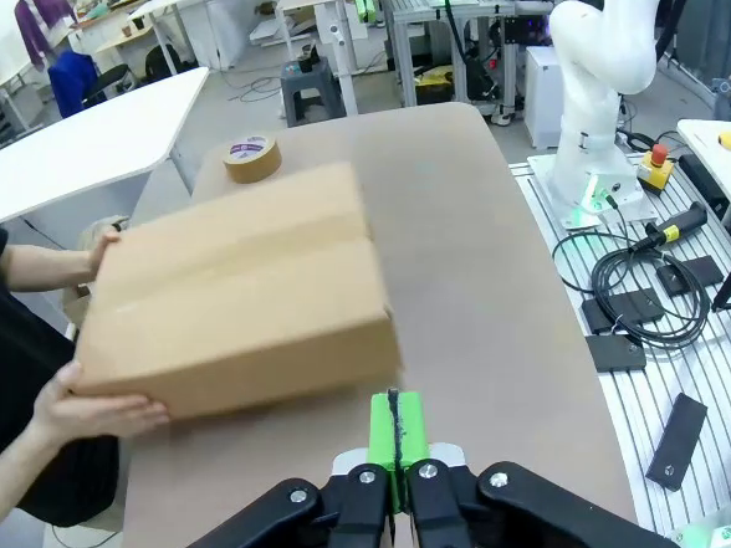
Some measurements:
What's the range from the camera to the box at pixel 238,297? In inches, please. Tell me briefly. -> I'd estimate 16.9 inches.
how far away is the surface at 62,132 from the camera in this shot
In inches, please. Tell me briefly. -> Approximately 50.1 inches.
What's the distance to the surface at 301,191 from the camera position? In inches, please. Tell me briefly. -> Somewhere near 20.4 inches.
i need the depth for the surface at 168,132
In inches, please. Tell me briefly. -> The surface at 168,132 sits about 41.9 inches away.
How far is the box at pixel 238,297 to the surface at 445,484? In inches, please. Tell me briefly. -> About 14.3 inches.
Could you check if the surface at 445,484 is closer to the camera than 8 inches? -> yes
What is the distance between the camera and the surface at 122,56? In inches, please. Tell me briefly. -> 123.3 inches from the camera.
